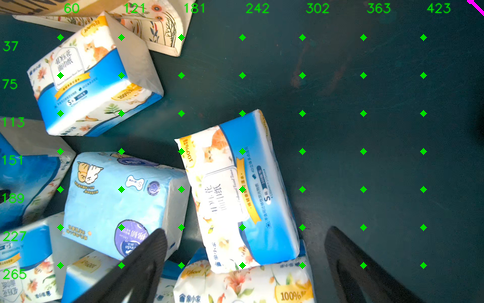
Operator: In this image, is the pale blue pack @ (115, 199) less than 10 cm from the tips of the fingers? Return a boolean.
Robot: false
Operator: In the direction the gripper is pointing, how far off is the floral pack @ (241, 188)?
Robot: 6 cm
